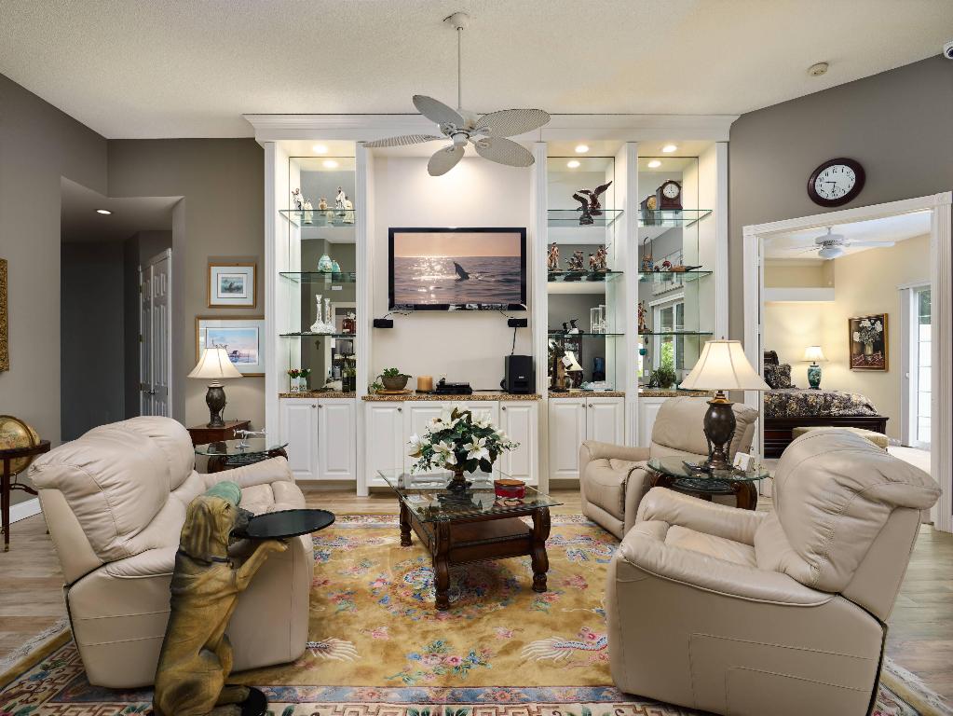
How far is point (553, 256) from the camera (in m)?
4.68
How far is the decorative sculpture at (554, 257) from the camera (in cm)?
474.0
